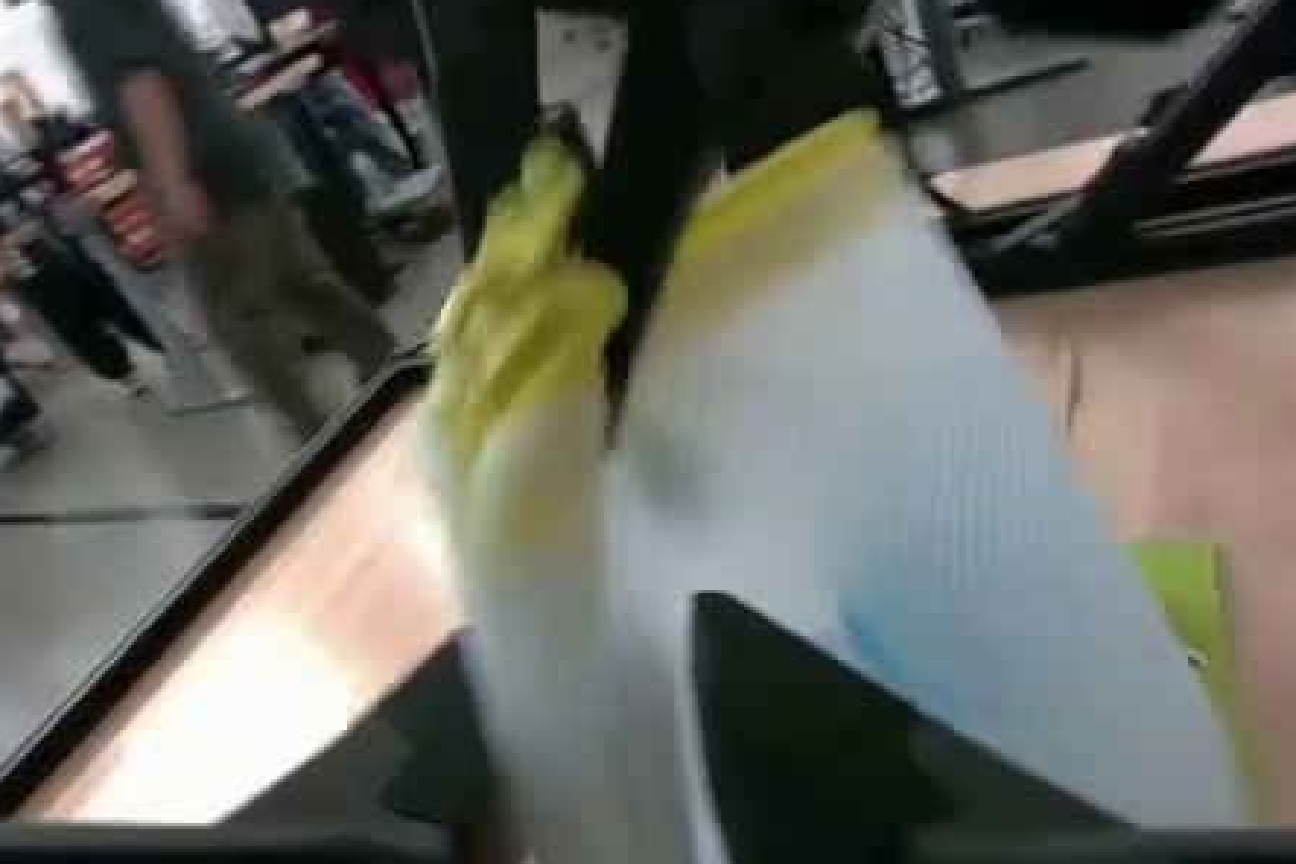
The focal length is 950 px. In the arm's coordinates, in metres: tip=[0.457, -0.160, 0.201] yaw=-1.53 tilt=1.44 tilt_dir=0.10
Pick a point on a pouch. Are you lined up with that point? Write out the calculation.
Pouch: at (856, 491)
Where the gripper would land if it went straight down: (627, 633)
Error right in the picture ≈ 0.032 m
Error up in the picture ≈ 0.031 m
Picture right, in the arm's axes = (cos(yaw), sin(yaw)) = (cos(-1.53), sin(-1.53)) = (0.041, -0.999)
Picture up, in the arm's axes = (-sin(yaw), cos(yaw)) = (0.999, 0.041)
Move = error right × picture right + error up × picture up = 0.032 × (0.041, -0.999) + 0.031 × (0.999, 0.041) = (0.032, -0.031) m
Goal = tip + move = (0.457, -0.160) + (0.032, -0.031) = (0.489, -0.191) m
Distance to move = √(0.032² + (-0.031)²) = 0.045 m
Lined up (within 0.02 m)? 0.045 ≥ 0.02, so no
